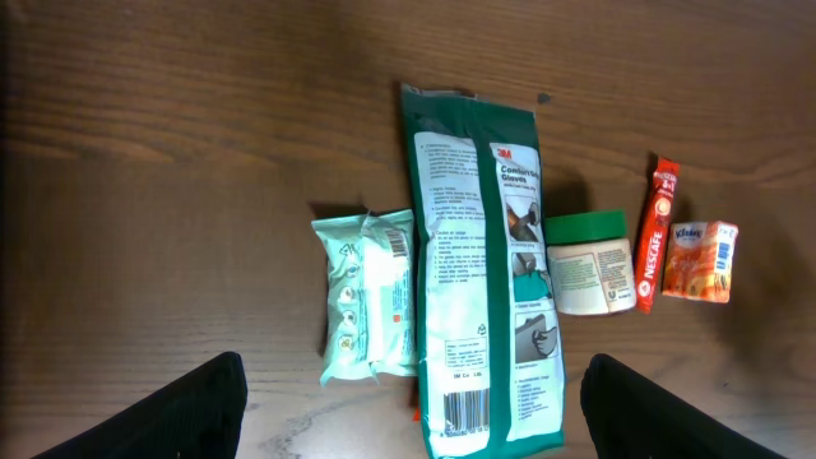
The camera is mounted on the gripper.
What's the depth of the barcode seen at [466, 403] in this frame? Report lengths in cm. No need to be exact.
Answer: 29 cm
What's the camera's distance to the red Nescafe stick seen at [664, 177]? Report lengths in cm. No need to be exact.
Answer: 41 cm
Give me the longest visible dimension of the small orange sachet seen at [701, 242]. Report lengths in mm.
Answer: 73 mm
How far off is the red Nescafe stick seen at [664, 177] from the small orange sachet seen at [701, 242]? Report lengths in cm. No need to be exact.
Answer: 7 cm
